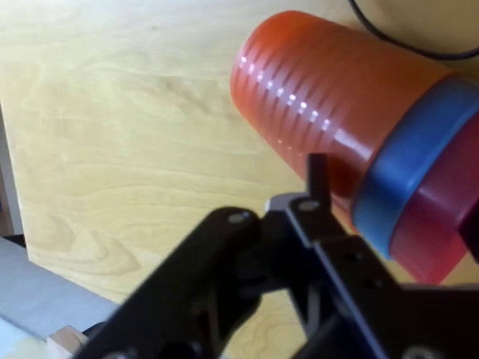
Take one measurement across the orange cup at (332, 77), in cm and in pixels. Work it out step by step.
Actual size ~ 6.1 cm
Endpoints: (278, 153), (365, 33)
Size in pixels = sqrt((365 - 278)**2 + (153 - 33)**2) = 148 px
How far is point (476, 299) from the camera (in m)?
0.093
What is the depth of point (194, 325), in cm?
8.5
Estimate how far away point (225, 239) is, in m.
0.107
